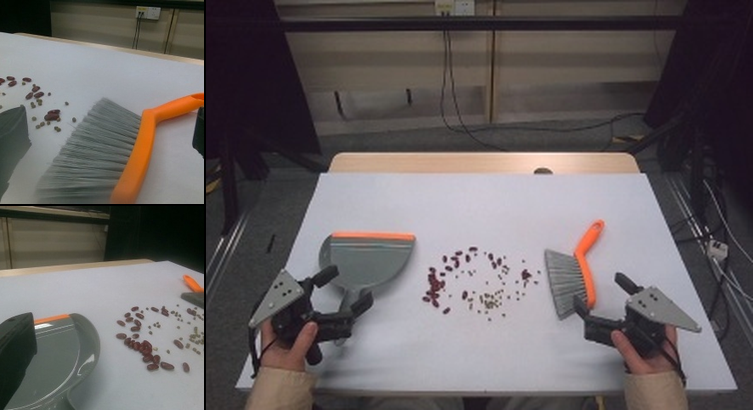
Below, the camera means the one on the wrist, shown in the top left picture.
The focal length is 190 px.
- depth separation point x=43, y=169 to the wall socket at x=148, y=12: 118.1 cm.
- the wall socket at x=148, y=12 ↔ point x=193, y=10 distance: 29.3 cm.
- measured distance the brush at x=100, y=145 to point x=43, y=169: 6.1 cm.
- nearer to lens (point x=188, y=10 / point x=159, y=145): Point x=159, y=145.
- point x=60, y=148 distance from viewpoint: 18.4 cm.
